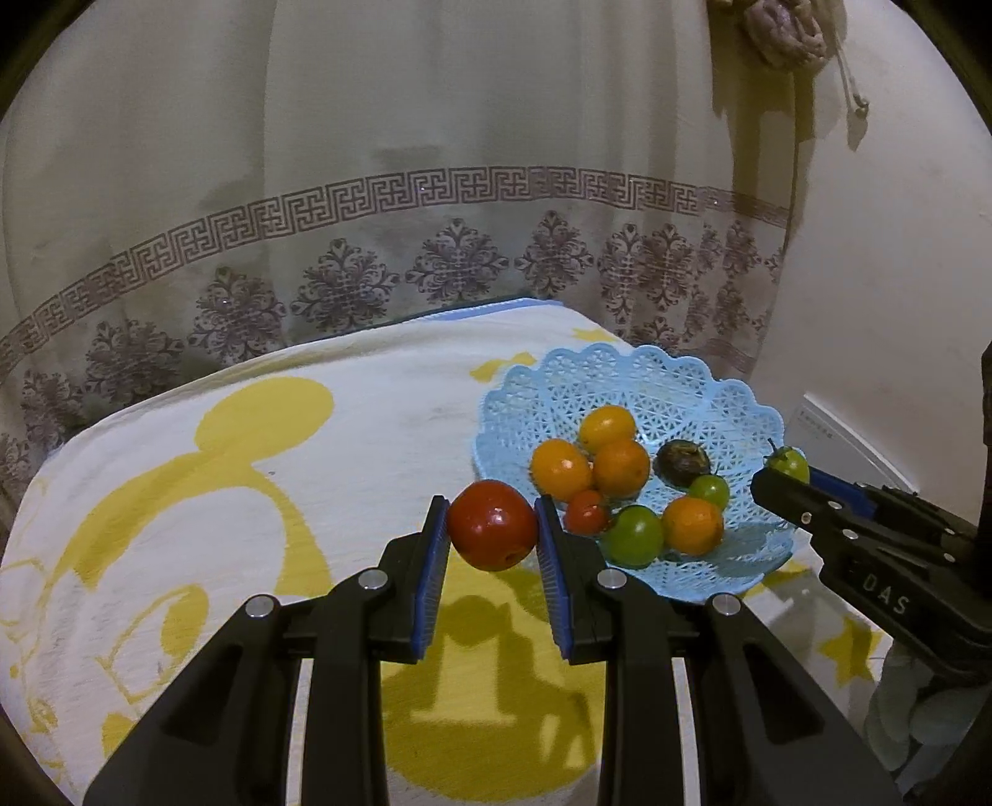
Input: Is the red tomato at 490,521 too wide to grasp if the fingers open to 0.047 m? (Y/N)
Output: N
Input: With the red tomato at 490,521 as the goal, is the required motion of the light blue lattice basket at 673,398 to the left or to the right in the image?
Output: left
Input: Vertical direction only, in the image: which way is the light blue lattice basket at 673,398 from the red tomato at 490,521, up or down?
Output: up
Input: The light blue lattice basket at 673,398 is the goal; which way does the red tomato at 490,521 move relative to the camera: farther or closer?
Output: farther
